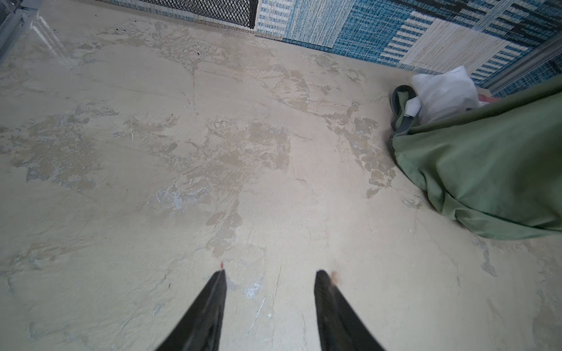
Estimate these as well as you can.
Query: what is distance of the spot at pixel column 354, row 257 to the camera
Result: Measured from the camera, the spot at pixel column 354, row 257 is 299 mm away.
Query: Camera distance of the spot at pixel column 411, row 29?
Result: The distance from the camera to the spot at pixel column 411, row 29 comes out to 479 mm.
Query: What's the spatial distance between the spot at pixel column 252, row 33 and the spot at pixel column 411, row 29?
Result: Measured in 3D, the distance from the spot at pixel column 252, row 33 to the spot at pixel column 411, row 29 is 388 mm.
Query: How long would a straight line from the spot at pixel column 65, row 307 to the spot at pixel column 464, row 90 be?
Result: Measured point to point, the spot at pixel column 65, row 307 and the spot at pixel column 464, row 90 are 646 mm apart.
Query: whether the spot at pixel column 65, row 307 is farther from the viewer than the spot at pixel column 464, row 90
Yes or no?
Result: No
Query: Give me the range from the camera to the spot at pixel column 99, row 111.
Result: The distance from the camera to the spot at pixel column 99, row 111 comes out to 289 mm.
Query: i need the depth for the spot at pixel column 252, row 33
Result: The distance from the camera to the spot at pixel column 252, row 33 comes out to 446 mm.
